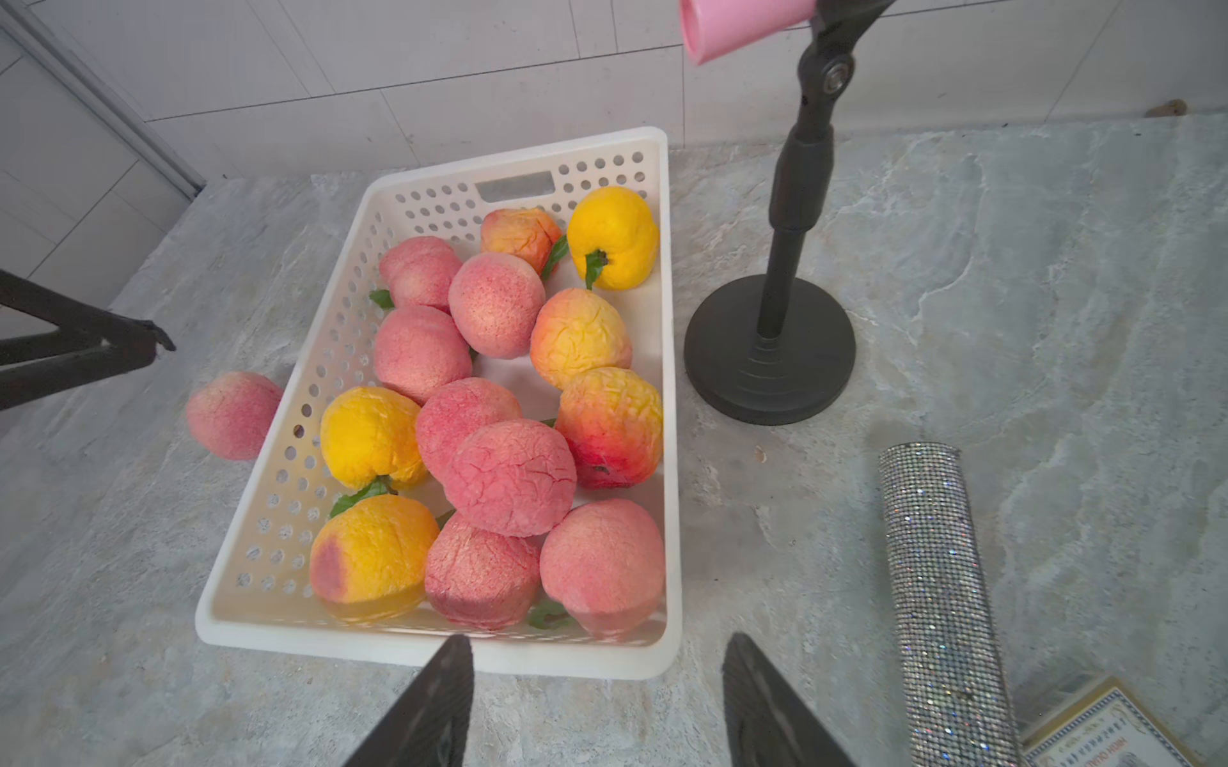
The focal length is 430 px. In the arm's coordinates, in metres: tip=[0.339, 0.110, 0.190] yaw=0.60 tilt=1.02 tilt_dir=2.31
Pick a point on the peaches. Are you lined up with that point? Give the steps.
Peaches: pixel (510, 474)
Where the gripper would land if lowered straight down: (649, 665)
Offset right in the picture ≈ -0.059 m
Offset up in the picture ≈ 0.073 m
Picture right, in the arm's axes = (cos(yaw), sin(yaw)) = (cos(0.60), sin(0.60)) = (0.825, 0.565)
Picture up, in the arm's axes = (-sin(yaw), cos(yaw)) = (-0.565, 0.825)
Move = offset right × picture right + offset up × picture up = -0.059 × (0.825, 0.565) + 0.073 × (-0.565, 0.825) = (-0.090, 0.027) m
Target = tip + move = (0.339, 0.110) + (-0.090, 0.027) = (0.249, 0.137) m
Distance to move = √((-0.090)² + 0.027²) = 0.094 m
Lined up (within 0.02 m)? 0.094 ≥ 0.02, so no
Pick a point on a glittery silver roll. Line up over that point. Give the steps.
Glittery silver roll: pixel (943, 597)
Where the gripper would land if lowered straight down: (649, 665)
Offset right in the picture ≈ 0.134 m
Offset up in the picture ≈ 0.027 m
Picture right, in the arm's axes = (cos(yaw), sin(yaw)) = (cos(0.60), sin(0.60)) = (0.825, 0.565)
Picture up, in the arm's axes = (-sin(yaw), cos(yaw)) = (-0.565, 0.825)
Move = offset right × picture right + offset up × picture up = 0.134 × (0.825, 0.565) + 0.027 × (-0.565, 0.825) = (0.095, 0.098) m
Target = tip + move = (0.339, 0.110) + (0.095, 0.098) = (0.434, 0.208) m
Distance to move = √(0.095² + 0.098²) = 0.136 m
Lined up to begin with (within 0.02 m)? 0.136 ≥ 0.02, so no
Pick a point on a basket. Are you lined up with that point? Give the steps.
Basket: pixel (318, 372)
Where the gripper would land if lowered straight down: (649, 665)
Offset right in the picture ≈ -0.228 m
Offset up in the picture ≈ 0.169 m
Picture right, in the arm's axes = (cos(yaw), sin(yaw)) = (cos(0.60), sin(0.60)) = (0.825, 0.565)
Picture up, in the arm's axes = (-sin(yaw), cos(yaw)) = (-0.565, 0.825)
Move = offset right × picture right + offset up × picture up = -0.228 × (0.825, 0.565) + 0.169 × (-0.565, 0.825) = (-0.284, 0.011) m
Target = tip + move = (0.339, 0.110) + (-0.284, 0.011) = (0.055, 0.121) m
Distance to move = √((-0.284)² + 0.011²) = 0.284 m
Lined up (within 0.02 m)? 0.284 ≥ 0.02, so no
